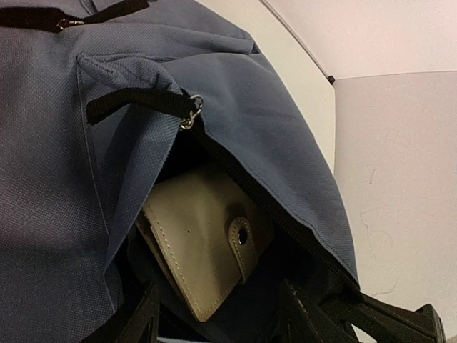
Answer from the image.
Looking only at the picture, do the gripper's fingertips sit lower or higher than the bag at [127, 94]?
Lower.
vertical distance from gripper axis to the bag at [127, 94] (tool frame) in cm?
up by 7.5
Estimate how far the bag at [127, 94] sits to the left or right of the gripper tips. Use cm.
left by 3.7
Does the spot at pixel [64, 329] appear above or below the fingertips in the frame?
Below.
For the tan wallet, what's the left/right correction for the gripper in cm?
left by 0.8
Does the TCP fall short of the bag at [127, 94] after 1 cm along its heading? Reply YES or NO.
YES.
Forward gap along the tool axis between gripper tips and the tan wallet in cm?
3.3
